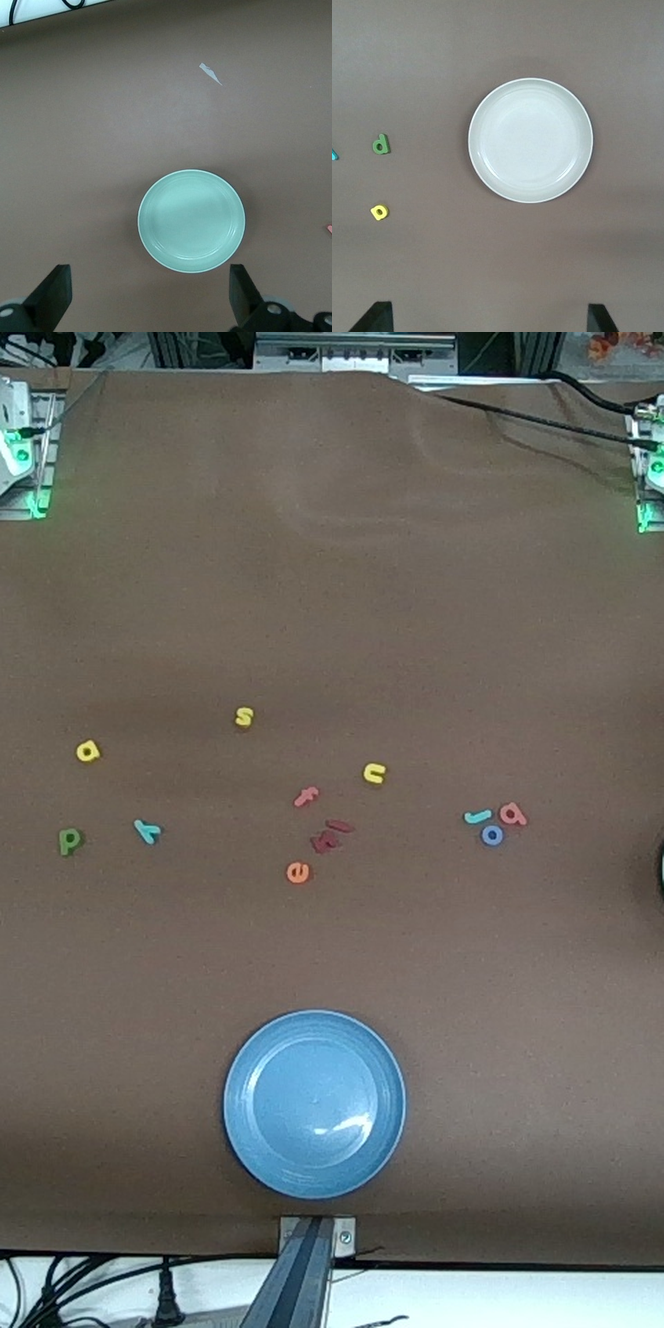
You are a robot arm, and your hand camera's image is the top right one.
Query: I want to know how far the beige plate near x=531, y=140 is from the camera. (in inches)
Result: 21.4in
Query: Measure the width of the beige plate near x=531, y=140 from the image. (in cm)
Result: 19.9cm
